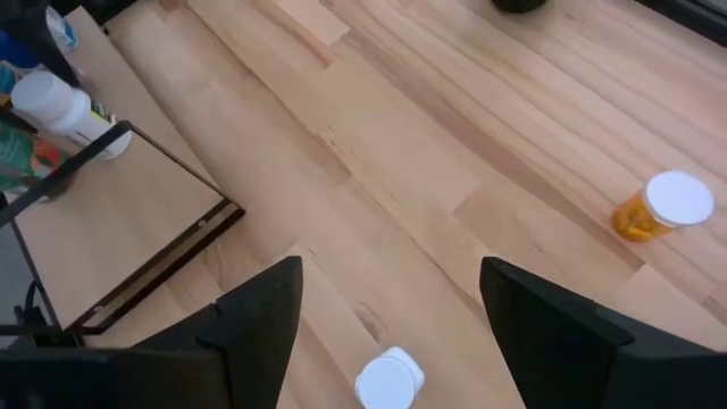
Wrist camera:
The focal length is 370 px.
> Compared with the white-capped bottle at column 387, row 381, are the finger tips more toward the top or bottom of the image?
top
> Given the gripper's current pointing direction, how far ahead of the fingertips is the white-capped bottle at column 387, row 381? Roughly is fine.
0.10 m
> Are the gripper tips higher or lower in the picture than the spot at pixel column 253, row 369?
higher
